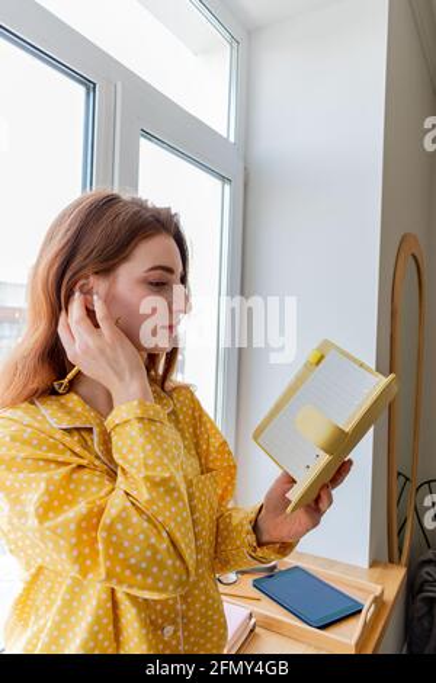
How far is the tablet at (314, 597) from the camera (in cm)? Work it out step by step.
Endpoints: (253, 581), (362, 607)
Real size ≈ 26.4 cm
Size in the image = √((362 − 253)² + (607 − 581)²) = 112 px
Focal length ≈ 500 px
Depth = focal length × real size ÷ size in the image = 500 × 26.4 ÷ 112 = 117.9 cm
